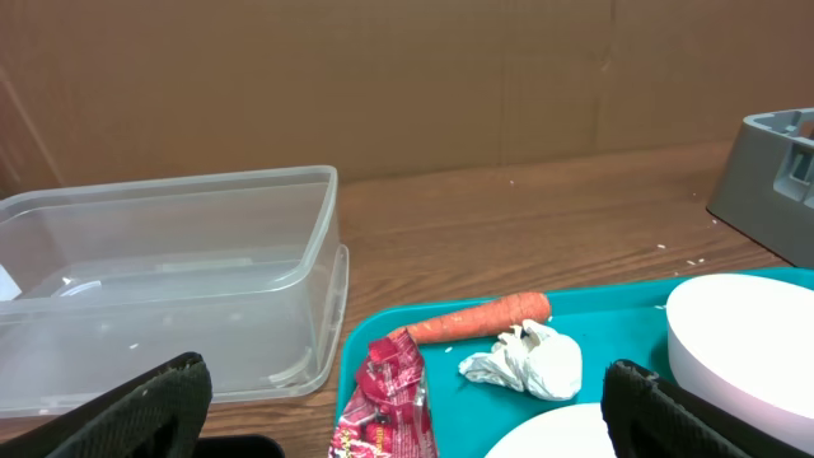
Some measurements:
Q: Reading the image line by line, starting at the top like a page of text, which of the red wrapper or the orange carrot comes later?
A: The red wrapper.
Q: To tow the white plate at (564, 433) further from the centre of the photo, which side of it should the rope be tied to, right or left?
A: Right.
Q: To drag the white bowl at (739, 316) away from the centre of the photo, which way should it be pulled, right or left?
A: Right.
